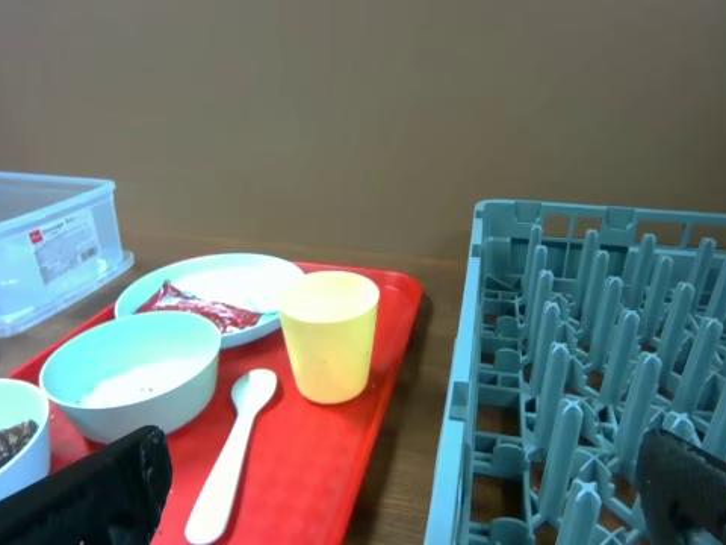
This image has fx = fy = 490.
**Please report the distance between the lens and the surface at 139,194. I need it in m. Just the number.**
0.729

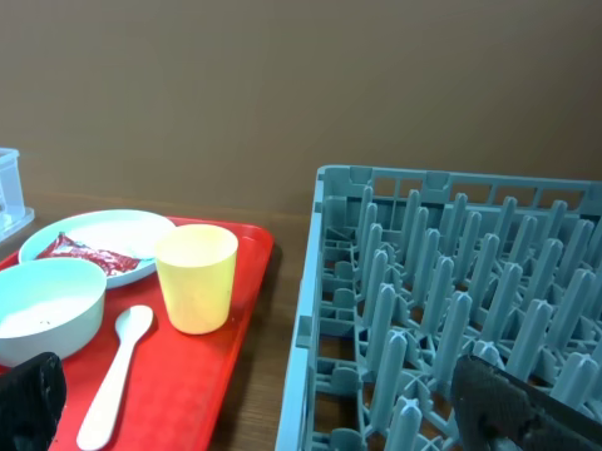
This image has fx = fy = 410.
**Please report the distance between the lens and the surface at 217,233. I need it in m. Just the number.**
0.381

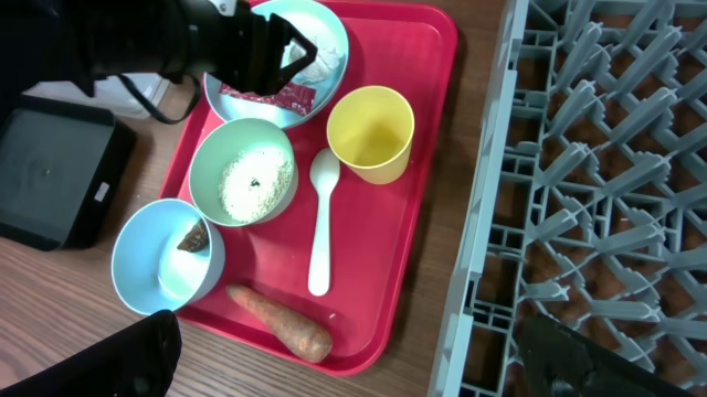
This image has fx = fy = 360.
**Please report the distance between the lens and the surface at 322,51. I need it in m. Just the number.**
0.437

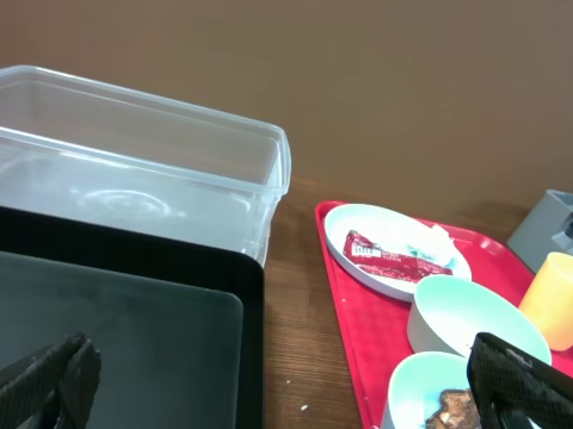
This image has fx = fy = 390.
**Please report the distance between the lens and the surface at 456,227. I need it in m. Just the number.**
0.582

